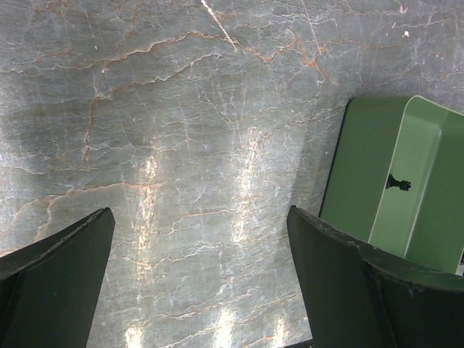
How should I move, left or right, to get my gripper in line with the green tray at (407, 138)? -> Right.
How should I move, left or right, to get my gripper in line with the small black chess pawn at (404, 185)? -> Right.
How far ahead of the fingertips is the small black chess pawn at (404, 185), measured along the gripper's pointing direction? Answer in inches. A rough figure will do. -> ~5 inches.
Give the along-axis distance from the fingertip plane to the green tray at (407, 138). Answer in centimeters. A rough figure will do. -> ~18 centimeters.
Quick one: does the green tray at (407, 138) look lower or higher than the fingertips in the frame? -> Higher.
